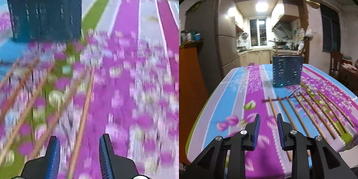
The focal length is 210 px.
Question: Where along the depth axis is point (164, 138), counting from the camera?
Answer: 240 mm

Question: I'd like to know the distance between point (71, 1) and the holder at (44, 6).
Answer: 50 mm

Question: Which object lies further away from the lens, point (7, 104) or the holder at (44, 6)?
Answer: the holder at (44, 6)

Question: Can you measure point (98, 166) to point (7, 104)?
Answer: 154 mm

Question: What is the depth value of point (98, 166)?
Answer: 212 mm

